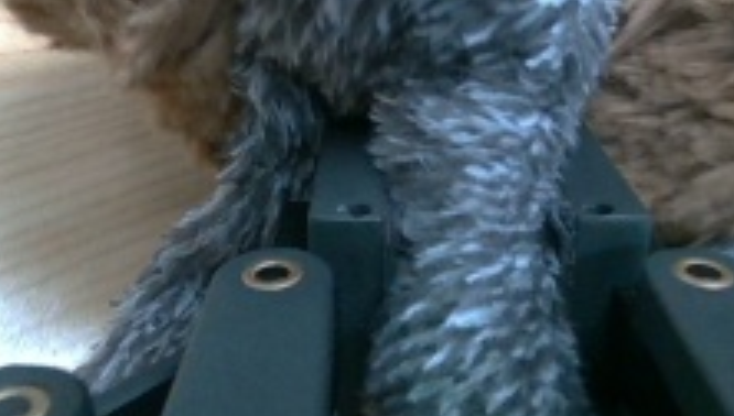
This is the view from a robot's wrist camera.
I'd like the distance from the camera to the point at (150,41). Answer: 9.1 centimetres
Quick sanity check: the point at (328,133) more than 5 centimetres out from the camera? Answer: yes
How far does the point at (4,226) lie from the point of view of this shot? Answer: 12.8 centimetres
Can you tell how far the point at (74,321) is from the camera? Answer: 12.4 centimetres
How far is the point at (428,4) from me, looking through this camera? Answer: 8.2 centimetres
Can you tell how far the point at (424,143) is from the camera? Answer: 8.6 centimetres
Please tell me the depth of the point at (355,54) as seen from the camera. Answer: 8.8 centimetres
